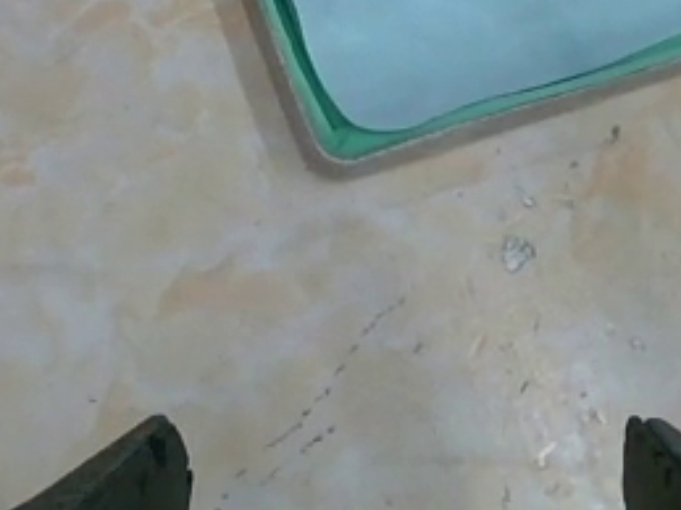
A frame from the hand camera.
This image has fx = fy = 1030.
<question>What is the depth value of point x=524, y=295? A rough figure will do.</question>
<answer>10 inches, roughly.</answer>
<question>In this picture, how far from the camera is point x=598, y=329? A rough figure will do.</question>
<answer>Estimated at 10 inches.</answer>
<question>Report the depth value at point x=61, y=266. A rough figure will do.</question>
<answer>Around 9 inches.</answer>
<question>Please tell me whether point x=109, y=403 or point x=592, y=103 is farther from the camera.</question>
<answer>Point x=592, y=103 lies farther out.</answer>
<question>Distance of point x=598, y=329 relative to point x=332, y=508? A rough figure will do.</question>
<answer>Around 3 inches, point to point.</answer>
